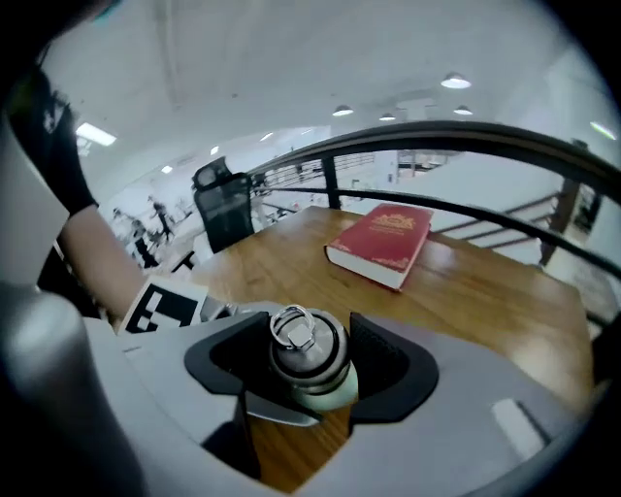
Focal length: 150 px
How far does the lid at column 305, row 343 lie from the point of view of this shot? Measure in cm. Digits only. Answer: 7.1
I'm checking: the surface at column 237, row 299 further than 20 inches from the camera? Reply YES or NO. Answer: NO
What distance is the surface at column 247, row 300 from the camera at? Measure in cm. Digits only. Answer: 29.1
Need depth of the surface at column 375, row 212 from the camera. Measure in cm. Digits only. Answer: 39.8
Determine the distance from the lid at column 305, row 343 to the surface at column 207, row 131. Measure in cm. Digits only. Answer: 430.3
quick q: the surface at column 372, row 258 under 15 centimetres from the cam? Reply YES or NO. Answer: NO
